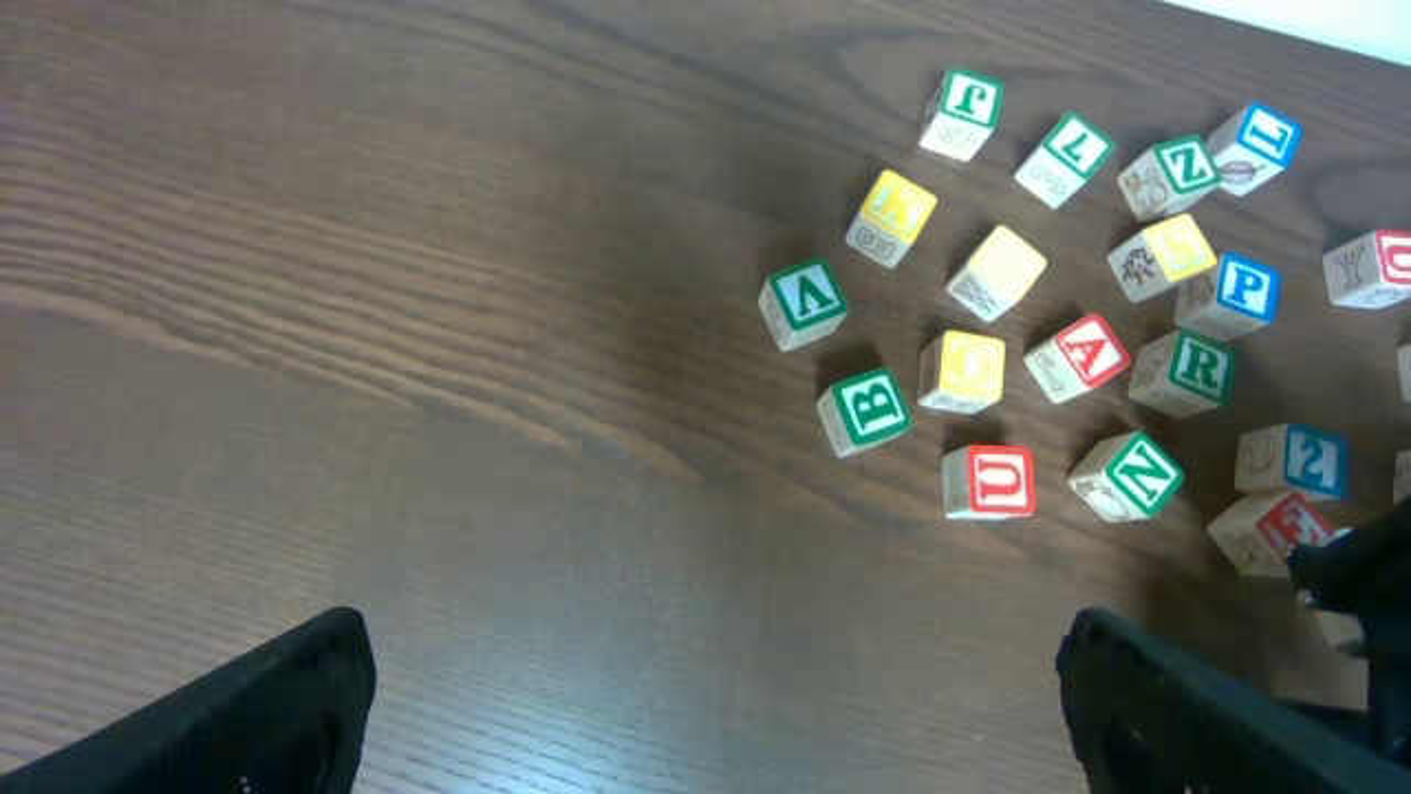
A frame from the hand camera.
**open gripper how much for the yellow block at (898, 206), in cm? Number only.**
3.0

